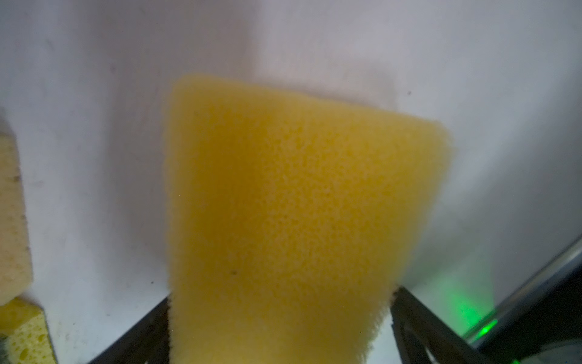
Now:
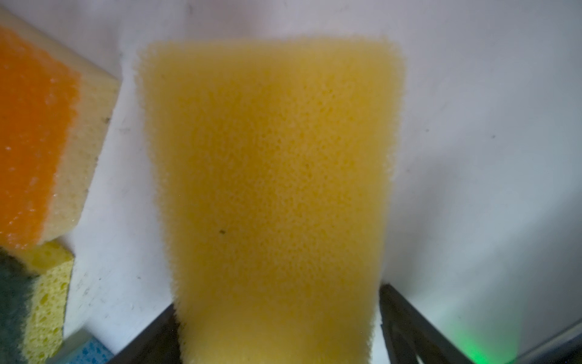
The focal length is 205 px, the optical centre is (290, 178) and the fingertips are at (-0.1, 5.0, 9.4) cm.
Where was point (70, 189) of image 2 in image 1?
[4, 253]
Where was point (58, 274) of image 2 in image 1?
[29, 330]
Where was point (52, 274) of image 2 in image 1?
[22, 332]
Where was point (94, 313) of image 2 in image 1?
[81, 353]
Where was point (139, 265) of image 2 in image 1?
[105, 304]
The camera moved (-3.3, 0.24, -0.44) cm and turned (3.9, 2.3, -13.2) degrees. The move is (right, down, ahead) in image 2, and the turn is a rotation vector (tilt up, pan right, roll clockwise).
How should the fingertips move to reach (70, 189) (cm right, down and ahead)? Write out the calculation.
Same point in image 1: (4, 253)
Lens distortion: small
Without the rotation = (4, 253) rotated by (-3.9, -2.3, 13.2) degrees = (-39, 200)
Parallax in x = -39 − 70 = -109 px
Pixels from centre = -39 − 290 = -329 px
Depth = (focal length × move right − pixels from centre × move ahead) / parallax = (205 × (-3.3) − (-329) × (-0.44)) / (-109) = (-676.5 − 144.76) / (-109) = -821.26 / (-109) = 7.5 cm
Right of the camera = (x − centre x) × depth / focal length = (70 − 290) × 7.5 / 205 = -8.0 cm
Down from the camera = (y − centre y) × depth / focal length = (189 − 178) × 7.5 / 205 = 0.4 cm
From the fingertips = (right, down, depth) − fingertips = (-8.0, 0.4, 7.5) − (-0.1, 5.0, 9.4) = (-7.9, -4.6, -1.9) cm
Between the fingers? no
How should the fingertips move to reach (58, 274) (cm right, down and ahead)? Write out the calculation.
Same point in image 1: (29, 330)
Lens distortion: small
Without the rotation = (29, 330) rotated by (-3.9, -2.3, 13.2) degrees = (-40, 289)
Parallax in x = -40 − 58 = -98 px
Pixels from centre = -40 − 290 = -330 px
Depth = (focal length × move right − pixels from centre × move ahead) / parallax = (205 × (-3.3) − (-330) × (-0.44)) / (-98) = (-676.5 − 145.2) / (-98) = -821.7 / (-98) = 8.4 cm
Right of the camera ≈ -9.6 cm
Down from the camera ≈ 3.7 cm
From the fingertips = (right, down, depth) − fingertips = (-9.6, 3.7, 8.4) − (-0.1, 5.0, 9.4) = (-9.5, -1.3, -1.0) cm
Between the fingers? no
